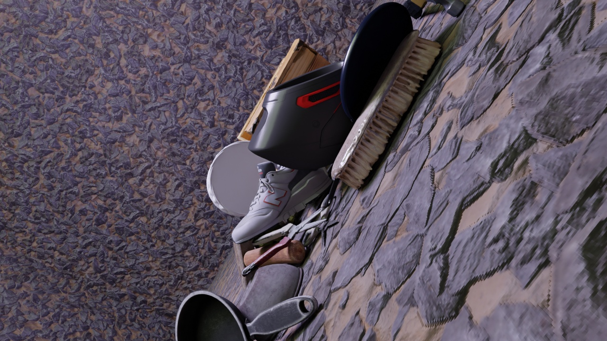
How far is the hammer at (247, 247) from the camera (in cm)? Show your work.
Opposite edges: (236, 266), (302, 244)
Real size across the line of sight: about 14.6 cm
Size in the image = sqrt((302 - 236)^2 + (266 - 244)^2) = 70 px
Focal length: about 440 px
Distance from the camera = focal length * real size / size in the image = 440 * 14.6 / 70 = 91.8 cm
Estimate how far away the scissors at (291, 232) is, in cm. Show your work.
Opposite edges: (242, 275), (328, 206)
Real size across the line of sight: about 20.3 cm
Size in the image = sqrt((328 - 242)^2 + (275 - 206)^2) = 110 px
Distance from the camera = focal length * real size / size in the image = 440 * 20.3 / 110 = 81.2 cm
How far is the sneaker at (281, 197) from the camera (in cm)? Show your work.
Opposite edges: (231, 235), (331, 180)
Real size across the line of sight: about 23.5 cm
Size in the image = sqrt((331 - 231)^2 + (235 - 180)^2) = 114 px
Distance from the camera = focal length * real size / size in the image = 440 * 23.5 / 114 = 90.7 cm
